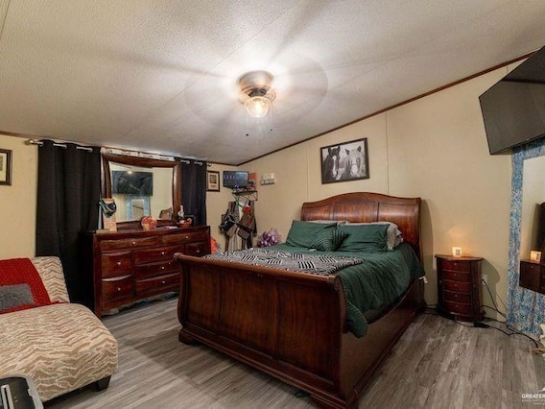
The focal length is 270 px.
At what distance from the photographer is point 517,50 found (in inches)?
98.9

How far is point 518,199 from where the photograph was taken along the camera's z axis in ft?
8.58

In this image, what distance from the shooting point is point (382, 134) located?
360cm

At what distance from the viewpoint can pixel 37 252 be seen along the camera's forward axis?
302cm

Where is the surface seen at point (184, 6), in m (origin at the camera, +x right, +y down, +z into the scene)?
(-0.53, -1.20, 1.60)

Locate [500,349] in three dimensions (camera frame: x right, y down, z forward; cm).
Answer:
(191, 122, 225)

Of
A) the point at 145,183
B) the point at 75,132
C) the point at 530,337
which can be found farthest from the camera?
the point at 145,183

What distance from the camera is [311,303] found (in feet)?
5.59

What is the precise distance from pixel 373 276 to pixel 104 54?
259 cm

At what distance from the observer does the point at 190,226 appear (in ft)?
14.0

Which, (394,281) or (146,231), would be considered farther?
(146,231)

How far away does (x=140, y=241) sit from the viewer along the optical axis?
3.44m

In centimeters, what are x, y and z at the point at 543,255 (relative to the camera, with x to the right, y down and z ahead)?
(246, 47, 244)

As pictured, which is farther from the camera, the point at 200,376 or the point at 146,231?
the point at 146,231

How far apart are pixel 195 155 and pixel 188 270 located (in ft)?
7.80

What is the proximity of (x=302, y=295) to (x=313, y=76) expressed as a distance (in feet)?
6.56

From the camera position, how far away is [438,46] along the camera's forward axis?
7.58 feet

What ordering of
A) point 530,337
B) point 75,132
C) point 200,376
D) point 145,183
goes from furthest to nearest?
1. point 145,183
2. point 75,132
3. point 530,337
4. point 200,376

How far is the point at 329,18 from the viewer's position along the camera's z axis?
6.03 ft

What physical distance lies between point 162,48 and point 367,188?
2.94 meters

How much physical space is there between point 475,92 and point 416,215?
57.9 inches

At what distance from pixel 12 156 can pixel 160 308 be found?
242cm

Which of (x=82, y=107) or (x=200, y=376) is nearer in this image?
(x=200, y=376)
